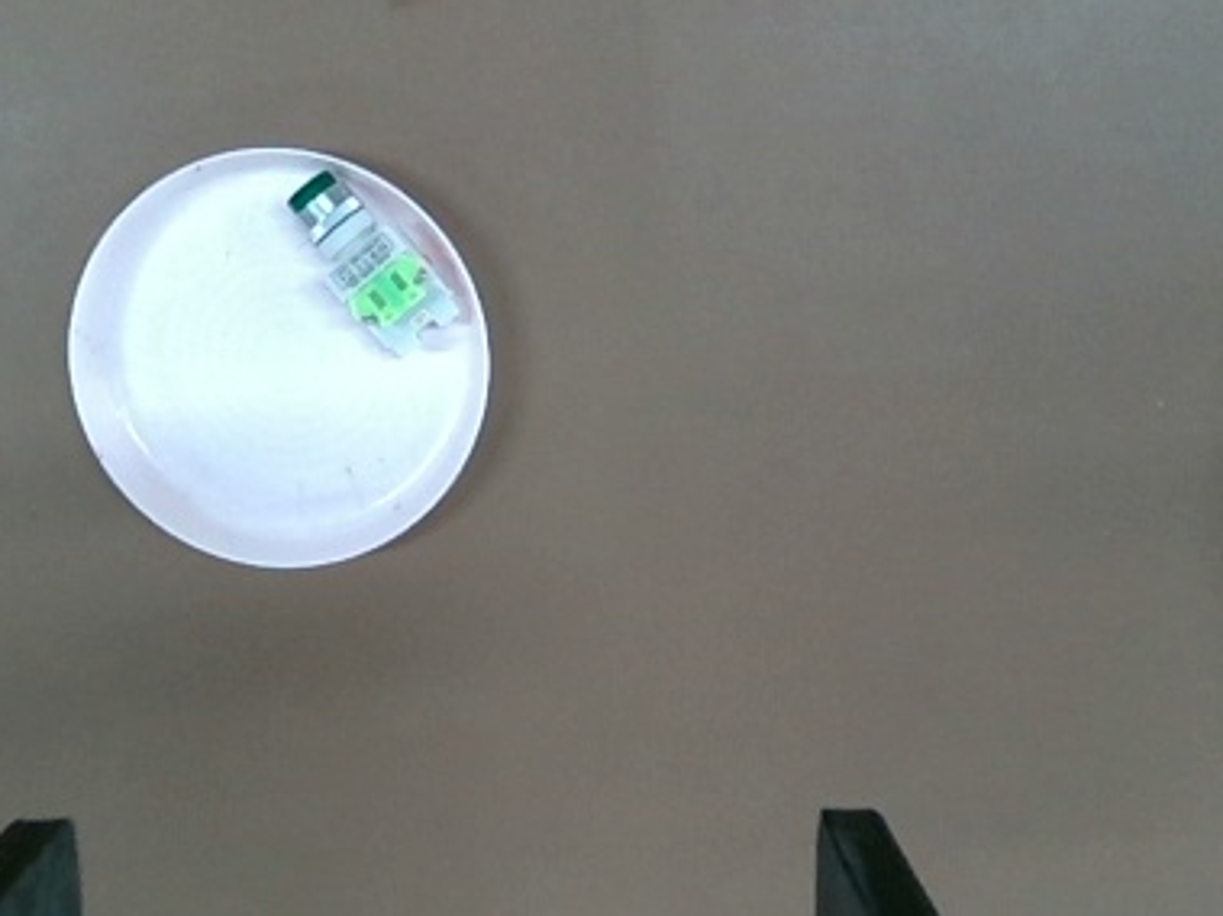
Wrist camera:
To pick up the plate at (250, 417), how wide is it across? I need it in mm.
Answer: Around 185 mm, I'd say.
